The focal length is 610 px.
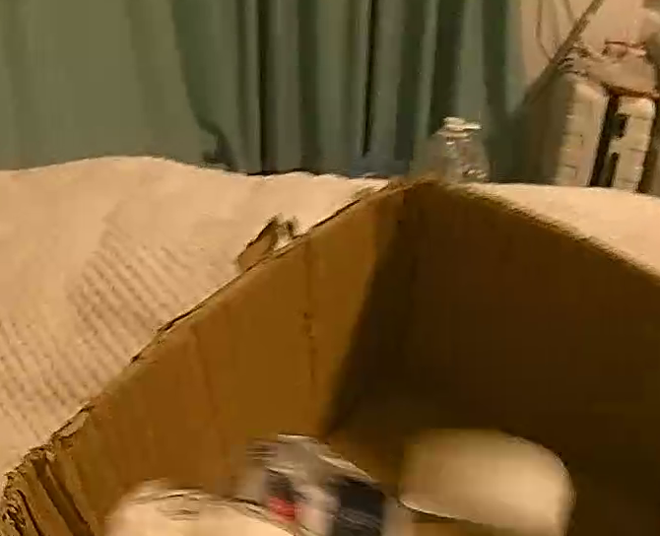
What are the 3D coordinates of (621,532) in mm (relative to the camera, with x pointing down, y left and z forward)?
(142, -169, 292)

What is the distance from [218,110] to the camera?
2042mm

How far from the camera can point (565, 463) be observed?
32.8 cm

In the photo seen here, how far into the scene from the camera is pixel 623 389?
284 mm

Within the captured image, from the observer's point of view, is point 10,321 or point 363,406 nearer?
point 363,406

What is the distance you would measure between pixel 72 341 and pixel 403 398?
23.4 centimetres

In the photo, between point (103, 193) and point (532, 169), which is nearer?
point (103, 193)

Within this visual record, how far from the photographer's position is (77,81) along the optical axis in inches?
47.30

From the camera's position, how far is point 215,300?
23.6 centimetres

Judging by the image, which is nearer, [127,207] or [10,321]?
[10,321]

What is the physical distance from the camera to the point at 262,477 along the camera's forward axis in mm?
214

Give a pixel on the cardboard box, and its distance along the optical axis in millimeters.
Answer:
(257, 357), 268 millimeters

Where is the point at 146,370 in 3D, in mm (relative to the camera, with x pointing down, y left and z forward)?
(35, 66, 208)

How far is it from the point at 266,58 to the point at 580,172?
1.21 m

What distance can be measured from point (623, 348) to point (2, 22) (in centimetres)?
109.9

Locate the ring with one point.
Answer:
[484,480]

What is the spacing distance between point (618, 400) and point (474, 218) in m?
0.12

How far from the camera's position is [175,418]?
228 mm

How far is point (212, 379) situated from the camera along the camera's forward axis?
24.3 cm
